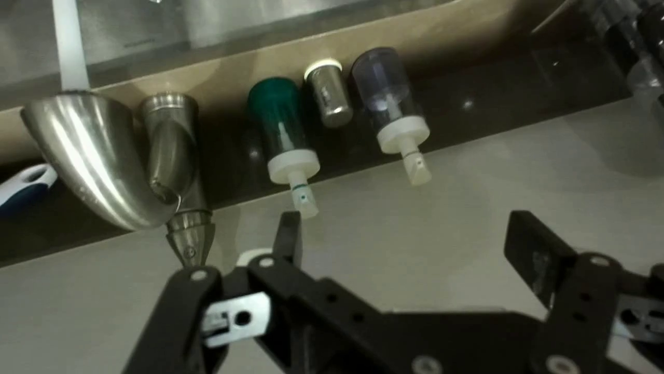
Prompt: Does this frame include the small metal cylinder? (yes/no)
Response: Yes.

